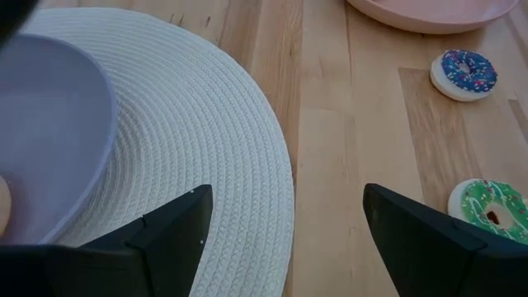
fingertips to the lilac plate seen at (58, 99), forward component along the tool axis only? 10.1 cm
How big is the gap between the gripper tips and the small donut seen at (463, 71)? 20.1 cm
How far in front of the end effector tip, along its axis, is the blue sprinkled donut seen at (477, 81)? 11.9 cm
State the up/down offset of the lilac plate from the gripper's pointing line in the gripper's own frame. up: 2.4 cm
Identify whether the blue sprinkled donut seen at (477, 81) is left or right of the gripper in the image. right
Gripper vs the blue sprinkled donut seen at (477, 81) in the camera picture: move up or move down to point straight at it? up
